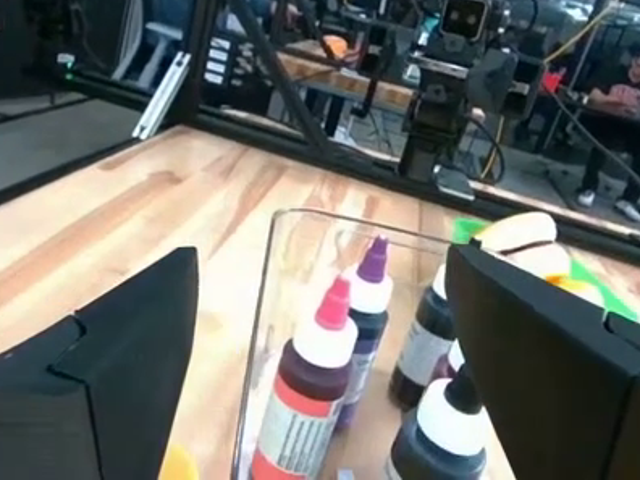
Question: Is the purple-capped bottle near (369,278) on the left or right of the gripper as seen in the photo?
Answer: right

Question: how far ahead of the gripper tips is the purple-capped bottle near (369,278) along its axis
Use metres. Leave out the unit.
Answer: 0.151

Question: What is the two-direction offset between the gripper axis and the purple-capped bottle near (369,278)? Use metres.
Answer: right: 0.034, then down: 0.091

